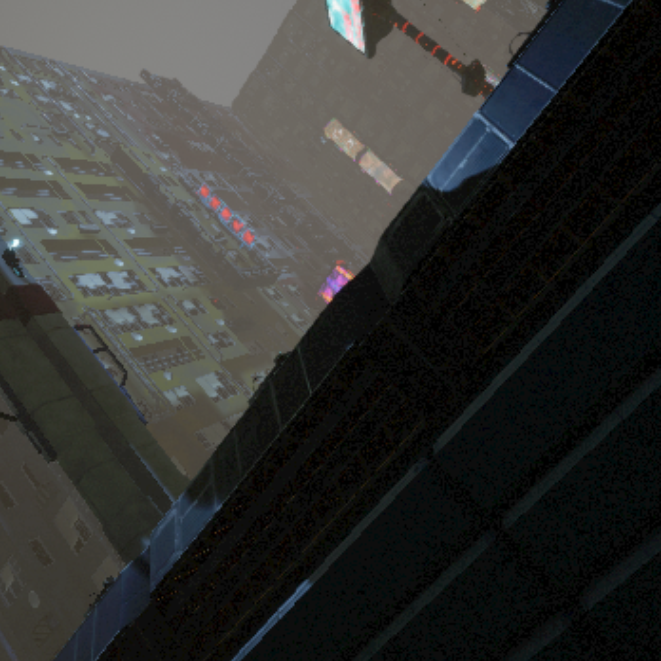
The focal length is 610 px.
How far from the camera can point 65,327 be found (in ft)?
53.1

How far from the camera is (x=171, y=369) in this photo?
3536 cm

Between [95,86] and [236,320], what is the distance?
30971mm

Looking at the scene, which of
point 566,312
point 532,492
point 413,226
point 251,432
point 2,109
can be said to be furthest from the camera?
point 2,109

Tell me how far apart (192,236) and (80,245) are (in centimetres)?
800

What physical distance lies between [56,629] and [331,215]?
51.6 m

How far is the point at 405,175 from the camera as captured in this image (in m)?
65.6

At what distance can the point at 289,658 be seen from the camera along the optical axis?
298 inches

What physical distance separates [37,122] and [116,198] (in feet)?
29.7

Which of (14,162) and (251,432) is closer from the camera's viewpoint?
(251,432)

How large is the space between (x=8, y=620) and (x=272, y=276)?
25407 millimetres

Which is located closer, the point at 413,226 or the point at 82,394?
the point at 413,226

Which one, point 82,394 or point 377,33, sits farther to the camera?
point 377,33

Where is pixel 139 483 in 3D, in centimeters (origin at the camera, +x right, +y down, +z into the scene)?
(-424, 333, 1479)

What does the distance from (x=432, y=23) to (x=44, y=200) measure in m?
43.7

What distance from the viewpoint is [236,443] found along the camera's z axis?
8.69 meters

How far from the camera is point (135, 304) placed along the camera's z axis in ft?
123

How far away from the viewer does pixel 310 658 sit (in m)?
7.41

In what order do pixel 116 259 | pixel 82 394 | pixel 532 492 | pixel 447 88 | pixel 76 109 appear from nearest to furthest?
pixel 532 492
pixel 82 394
pixel 116 259
pixel 76 109
pixel 447 88

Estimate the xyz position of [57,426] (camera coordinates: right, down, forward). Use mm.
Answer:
(-5778, 1933, 14027)

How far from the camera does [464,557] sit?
633 cm

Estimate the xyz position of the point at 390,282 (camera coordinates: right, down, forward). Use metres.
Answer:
(0.73, -0.60, 7.12)

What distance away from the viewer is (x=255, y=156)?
62.1 metres
